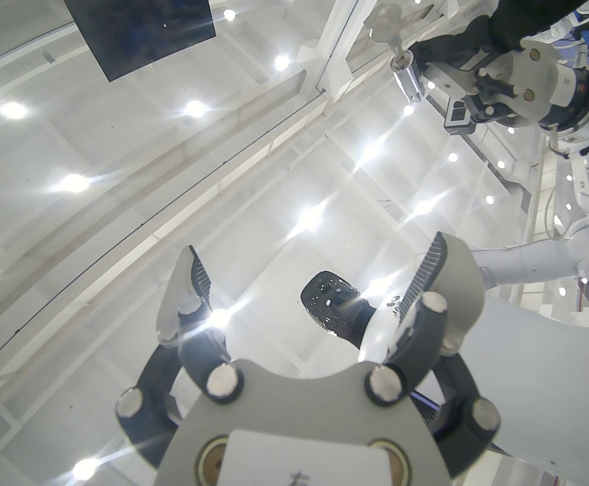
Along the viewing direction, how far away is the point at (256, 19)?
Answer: Looks like 3.91 m.
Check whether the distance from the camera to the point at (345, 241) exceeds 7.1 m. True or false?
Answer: False
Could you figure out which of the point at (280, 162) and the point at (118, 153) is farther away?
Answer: That would be the point at (280, 162).
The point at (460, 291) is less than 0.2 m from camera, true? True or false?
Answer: True
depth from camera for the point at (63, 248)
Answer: Depth: 2.91 m.
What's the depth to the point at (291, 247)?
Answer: The depth is 3.69 m.
